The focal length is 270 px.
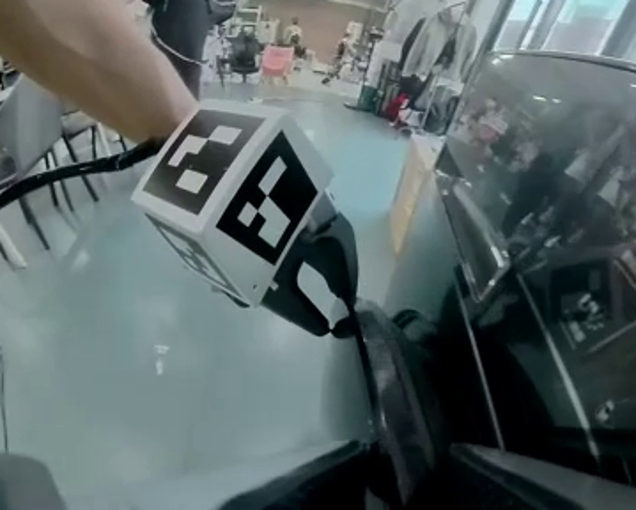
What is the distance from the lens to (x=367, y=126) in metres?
3.06

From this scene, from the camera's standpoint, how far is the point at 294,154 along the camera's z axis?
14.7cm

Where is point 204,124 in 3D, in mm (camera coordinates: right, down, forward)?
(-63, -71, 147)

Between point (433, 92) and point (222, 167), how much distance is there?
3150mm

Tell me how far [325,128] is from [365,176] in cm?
110.6

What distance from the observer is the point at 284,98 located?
146.83 inches

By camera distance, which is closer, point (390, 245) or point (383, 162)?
point (390, 245)

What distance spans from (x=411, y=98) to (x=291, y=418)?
126.30 inches

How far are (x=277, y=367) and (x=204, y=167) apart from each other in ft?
2.65

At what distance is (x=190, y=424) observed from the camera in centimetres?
68.6

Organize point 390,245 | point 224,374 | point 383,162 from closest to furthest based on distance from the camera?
point 224,374 < point 390,245 < point 383,162

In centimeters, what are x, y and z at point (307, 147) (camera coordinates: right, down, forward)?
(-0.8, -5.9, 15.2)

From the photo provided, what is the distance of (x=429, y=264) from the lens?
224mm

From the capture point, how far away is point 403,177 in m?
1.30

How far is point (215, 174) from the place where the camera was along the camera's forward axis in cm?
12.9

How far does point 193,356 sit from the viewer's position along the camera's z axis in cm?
85.0

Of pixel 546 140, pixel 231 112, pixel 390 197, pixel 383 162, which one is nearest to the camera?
pixel 546 140

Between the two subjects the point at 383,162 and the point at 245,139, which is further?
the point at 383,162

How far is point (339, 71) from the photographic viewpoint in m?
5.24

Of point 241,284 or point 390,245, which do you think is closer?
point 241,284

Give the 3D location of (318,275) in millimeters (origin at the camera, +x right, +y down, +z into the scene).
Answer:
(-2, 85, 1155)

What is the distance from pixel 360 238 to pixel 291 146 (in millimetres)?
1258

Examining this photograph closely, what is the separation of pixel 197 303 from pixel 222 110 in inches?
38.58
